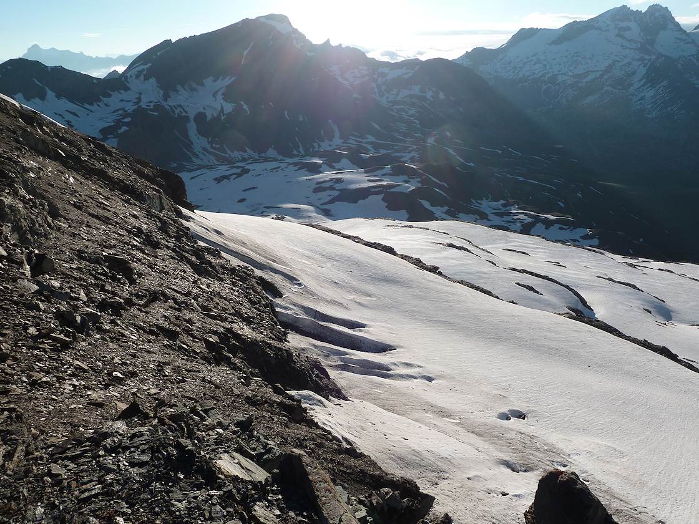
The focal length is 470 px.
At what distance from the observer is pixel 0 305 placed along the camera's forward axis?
8633 millimetres

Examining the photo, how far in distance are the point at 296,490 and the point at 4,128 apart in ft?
54.6

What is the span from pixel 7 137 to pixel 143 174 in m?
10.4

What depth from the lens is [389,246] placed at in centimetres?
5184

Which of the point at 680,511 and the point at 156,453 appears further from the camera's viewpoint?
the point at 680,511

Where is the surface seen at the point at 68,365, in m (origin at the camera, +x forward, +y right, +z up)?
(8.41, -5.04, -1.85)

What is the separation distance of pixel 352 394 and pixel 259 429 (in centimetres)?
813

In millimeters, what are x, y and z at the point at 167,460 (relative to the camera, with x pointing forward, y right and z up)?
(6887, -2670, -2917)

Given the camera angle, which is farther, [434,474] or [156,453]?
[434,474]

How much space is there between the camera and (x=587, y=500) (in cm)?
1152

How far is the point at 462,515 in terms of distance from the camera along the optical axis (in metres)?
11.6

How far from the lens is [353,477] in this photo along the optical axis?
10.3 meters

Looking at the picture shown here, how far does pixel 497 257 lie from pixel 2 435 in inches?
2327

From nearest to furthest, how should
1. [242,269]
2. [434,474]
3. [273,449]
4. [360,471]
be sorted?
[273,449], [360,471], [434,474], [242,269]

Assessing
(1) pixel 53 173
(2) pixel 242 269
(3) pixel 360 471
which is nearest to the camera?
(3) pixel 360 471

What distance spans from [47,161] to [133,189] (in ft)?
15.0

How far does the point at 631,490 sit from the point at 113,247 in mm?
18055

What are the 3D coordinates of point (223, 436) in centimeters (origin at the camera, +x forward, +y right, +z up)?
(828, -223, -309)

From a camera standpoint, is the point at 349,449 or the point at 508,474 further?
the point at 508,474

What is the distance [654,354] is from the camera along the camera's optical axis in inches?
1169

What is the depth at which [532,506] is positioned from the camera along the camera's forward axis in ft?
40.6

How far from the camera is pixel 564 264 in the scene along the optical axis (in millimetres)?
62312

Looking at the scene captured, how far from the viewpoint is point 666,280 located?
62562 mm
